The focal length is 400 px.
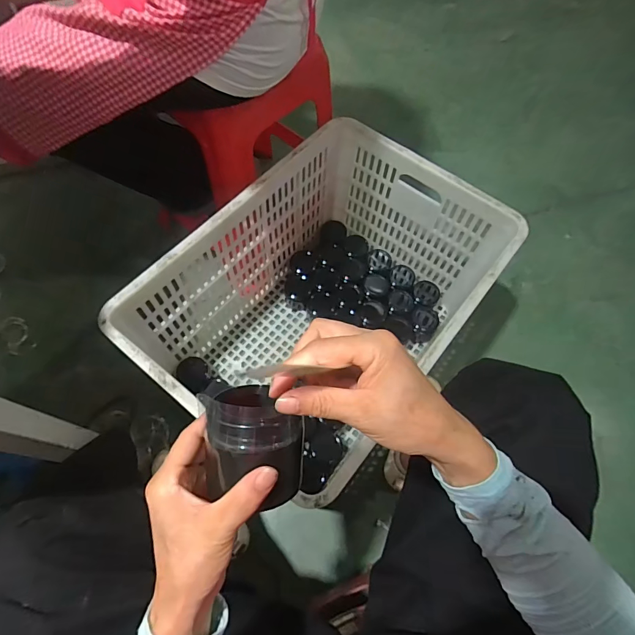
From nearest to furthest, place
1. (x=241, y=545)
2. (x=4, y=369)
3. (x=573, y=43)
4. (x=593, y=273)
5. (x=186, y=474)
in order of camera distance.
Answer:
(x=186, y=474), (x=241, y=545), (x=4, y=369), (x=593, y=273), (x=573, y=43)

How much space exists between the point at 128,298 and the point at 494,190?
3.326 ft

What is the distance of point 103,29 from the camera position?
50.7cm

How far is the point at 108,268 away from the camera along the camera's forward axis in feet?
3.264

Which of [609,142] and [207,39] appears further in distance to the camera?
[609,142]

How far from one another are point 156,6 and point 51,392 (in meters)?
0.748

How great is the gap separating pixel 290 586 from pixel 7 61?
37.06 inches

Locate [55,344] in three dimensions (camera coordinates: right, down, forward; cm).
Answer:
(-60.3, 6.1, 91.0)

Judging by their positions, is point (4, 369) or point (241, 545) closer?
point (241, 545)

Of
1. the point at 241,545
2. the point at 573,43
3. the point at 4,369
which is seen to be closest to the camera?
the point at 241,545

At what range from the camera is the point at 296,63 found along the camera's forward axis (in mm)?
633

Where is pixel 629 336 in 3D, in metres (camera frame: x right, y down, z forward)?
(0.698, 0.042, 0.886)

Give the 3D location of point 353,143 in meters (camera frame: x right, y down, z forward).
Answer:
(0.073, -0.347, 0.788)

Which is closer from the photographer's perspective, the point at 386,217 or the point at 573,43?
the point at 386,217

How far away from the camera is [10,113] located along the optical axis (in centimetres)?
58.8

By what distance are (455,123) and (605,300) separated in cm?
68.2

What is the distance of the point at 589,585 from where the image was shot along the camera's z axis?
26.2 cm

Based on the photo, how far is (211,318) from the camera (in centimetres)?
84.1

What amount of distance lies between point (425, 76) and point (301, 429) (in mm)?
1414

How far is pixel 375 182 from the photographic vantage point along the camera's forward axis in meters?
0.831

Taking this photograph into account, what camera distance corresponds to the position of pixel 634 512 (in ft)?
2.667

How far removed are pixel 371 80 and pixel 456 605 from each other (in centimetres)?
151.9

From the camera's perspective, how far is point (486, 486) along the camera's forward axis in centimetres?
24.7
